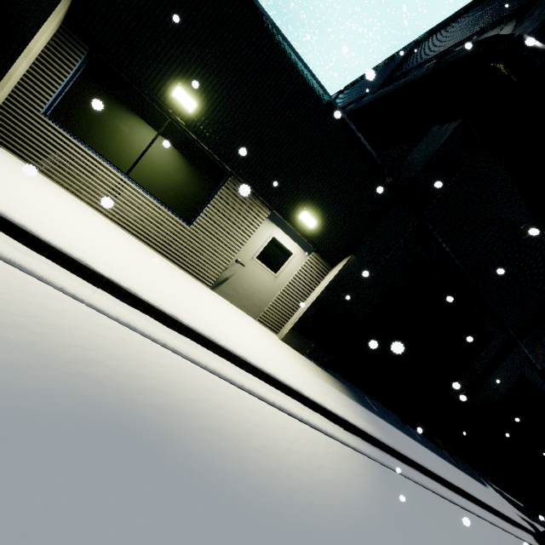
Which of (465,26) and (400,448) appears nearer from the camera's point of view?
(400,448)

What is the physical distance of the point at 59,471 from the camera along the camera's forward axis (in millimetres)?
1598

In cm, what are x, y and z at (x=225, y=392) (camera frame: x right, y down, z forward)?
(-62, 158, 360)

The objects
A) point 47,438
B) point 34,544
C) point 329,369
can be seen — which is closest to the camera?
point 34,544

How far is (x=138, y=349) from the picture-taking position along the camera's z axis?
121 inches

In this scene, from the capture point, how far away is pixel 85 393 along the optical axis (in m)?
2.15

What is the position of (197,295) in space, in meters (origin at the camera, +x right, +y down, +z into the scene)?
(-1.47, 0.46, 5.39)

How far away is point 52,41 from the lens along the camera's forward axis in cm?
452

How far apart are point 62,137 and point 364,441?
27.0ft

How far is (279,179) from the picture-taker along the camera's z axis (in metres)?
6.18

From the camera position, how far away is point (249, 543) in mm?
2047

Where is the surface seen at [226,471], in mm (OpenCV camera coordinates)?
(-416, 1814, 2486)

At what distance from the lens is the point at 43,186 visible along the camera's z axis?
451 centimetres

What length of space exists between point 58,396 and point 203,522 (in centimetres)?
138

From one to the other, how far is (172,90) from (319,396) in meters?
6.48

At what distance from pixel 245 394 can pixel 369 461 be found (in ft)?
10.0

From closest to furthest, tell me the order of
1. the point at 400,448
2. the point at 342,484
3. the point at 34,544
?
the point at 34,544 → the point at 342,484 → the point at 400,448

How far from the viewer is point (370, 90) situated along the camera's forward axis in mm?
14688

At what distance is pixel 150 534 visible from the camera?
5.41ft

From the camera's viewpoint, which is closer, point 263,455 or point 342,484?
point 263,455

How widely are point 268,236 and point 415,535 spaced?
5.76 meters

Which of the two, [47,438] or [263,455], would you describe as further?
[263,455]

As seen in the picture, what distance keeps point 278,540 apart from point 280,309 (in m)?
5.03
